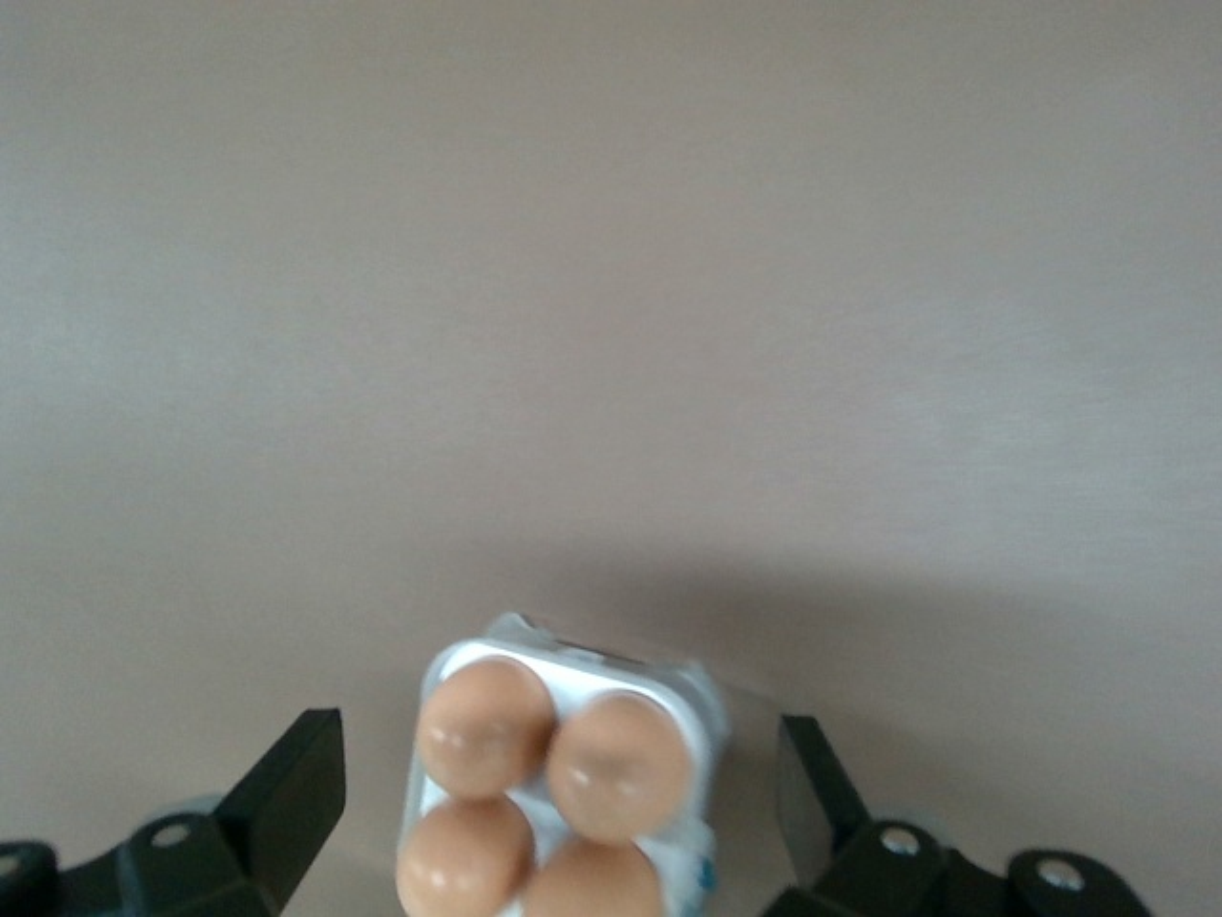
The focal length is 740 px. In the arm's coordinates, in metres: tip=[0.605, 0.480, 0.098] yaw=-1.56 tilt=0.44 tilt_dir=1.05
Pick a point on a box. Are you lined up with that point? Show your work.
Box: pixel (558, 774)
Where the gripper would land: (651, 681)
Offset right in the picture ~ -0.016 m
Offset up in the picture ~ -0.020 m
Picture right, in the arm's axes = (cos(yaw), sin(yaw)) = (cos(-1.56), sin(-1.56)) = (0.011, -1.000)
Picture up, in the arm's axes = (-sin(yaw), cos(yaw)) = (1.000, 0.011)
Move = offset right * picture right + offset up * picture up = -0.016 * (0.011, -1.000) + (-0.020) * (1.000, 0.011) = (-0.020, 0.016) m
New position = tip + move = (0.605, 0.480) + (-0.020, 0.016) = (0.585, 0.496) m
Length of the move = sqrt((-0.020)**2 + 0.016**2) = 0.026 m
Lined up (within 0.02 m)? 0.026 >= 0.02, so no
